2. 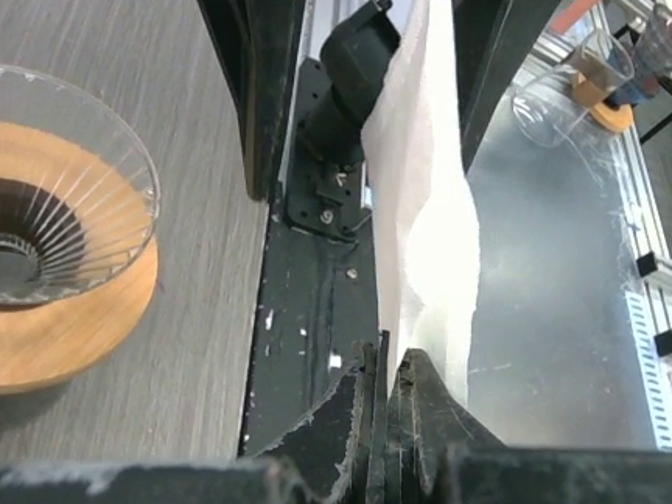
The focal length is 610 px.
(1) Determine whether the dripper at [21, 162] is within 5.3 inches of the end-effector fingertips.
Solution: No.
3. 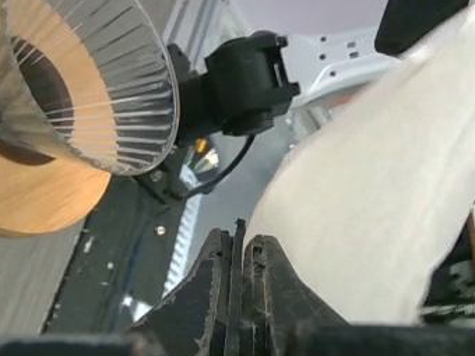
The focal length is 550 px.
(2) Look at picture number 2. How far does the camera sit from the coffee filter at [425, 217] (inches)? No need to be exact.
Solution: The coffee filter at [425, 217] lies at roughly 5 inches from the camera.
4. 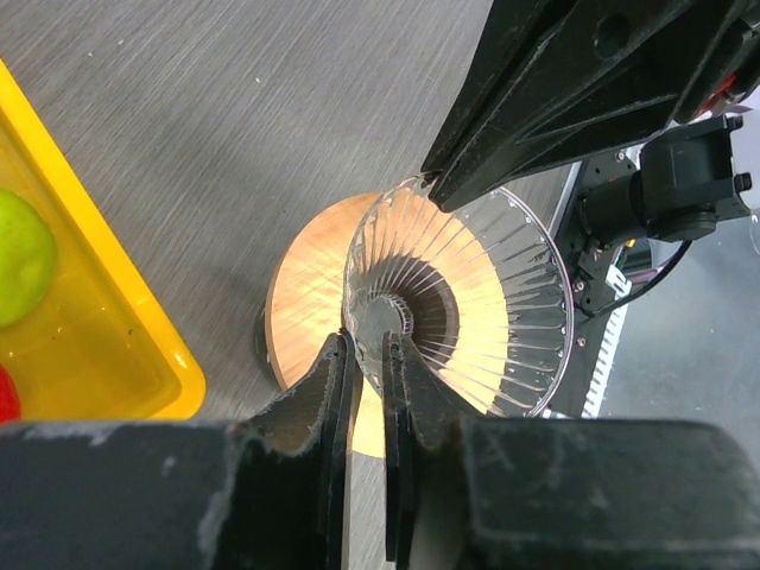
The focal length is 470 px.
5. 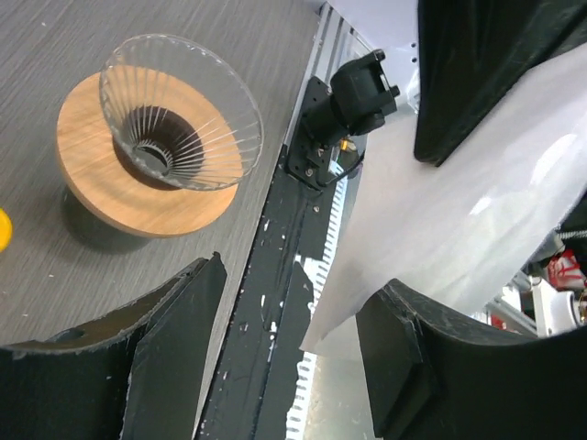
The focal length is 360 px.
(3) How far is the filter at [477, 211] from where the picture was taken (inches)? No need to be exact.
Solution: From the viewpoint of this photo, the filter at [477, 211] is 5 inches away.
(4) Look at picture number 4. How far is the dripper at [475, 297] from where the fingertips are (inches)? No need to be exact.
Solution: The dripper at [475, 297] lies roughly 3 inches from the fingertips.
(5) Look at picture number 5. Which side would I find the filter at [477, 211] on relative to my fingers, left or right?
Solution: Horizontally, the filter at [477, 211] is offset from the gripper to the right.
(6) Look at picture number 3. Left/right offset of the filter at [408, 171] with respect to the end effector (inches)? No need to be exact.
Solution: The horizontal offset in the image from the tool tip to the filter at [408, 171] is 2 inches right.
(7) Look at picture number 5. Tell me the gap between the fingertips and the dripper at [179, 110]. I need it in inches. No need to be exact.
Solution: The gap from the gripper tips to the dripper at [179, 110] is around 6 inches.
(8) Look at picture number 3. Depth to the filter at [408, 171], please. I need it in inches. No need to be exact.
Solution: The camera depth at the filter at [408, 171] is 6 inches.
